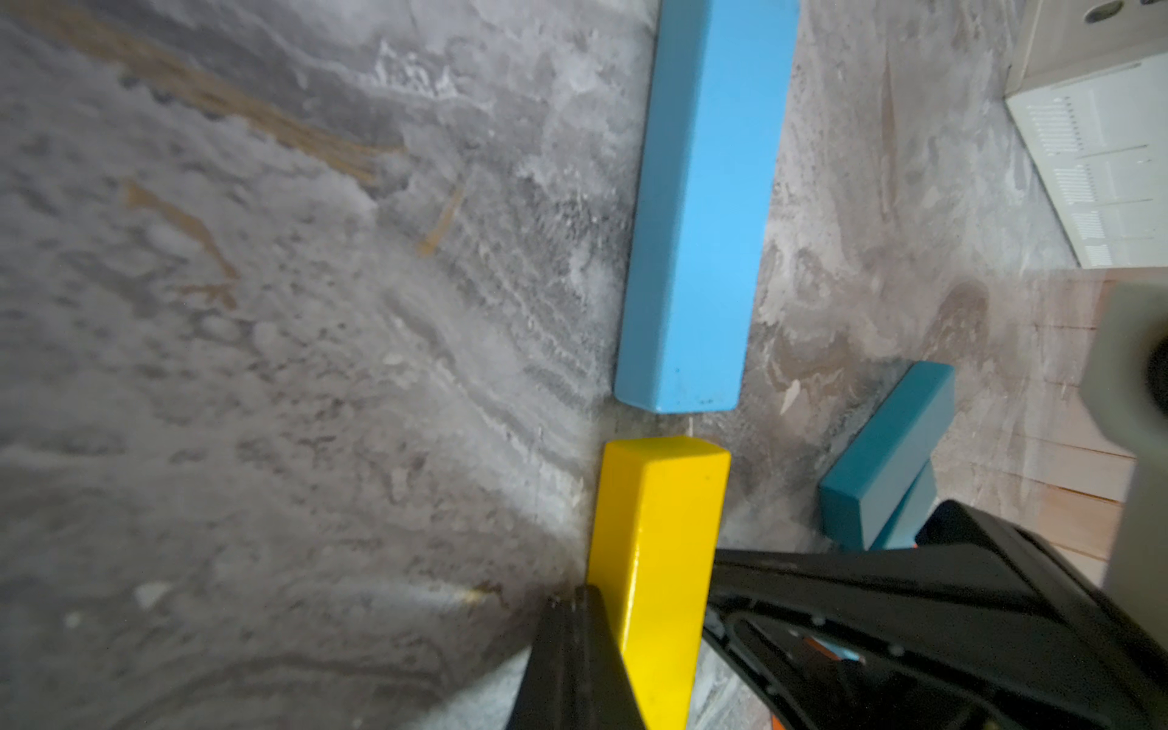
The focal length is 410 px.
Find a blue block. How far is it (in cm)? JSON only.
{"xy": [724, 41], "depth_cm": 7.6}
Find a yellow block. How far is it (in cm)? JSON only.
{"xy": [663, 477], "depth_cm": 8.6}
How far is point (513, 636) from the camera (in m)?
0.091
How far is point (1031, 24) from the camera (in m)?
0.192
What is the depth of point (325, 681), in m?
0.071
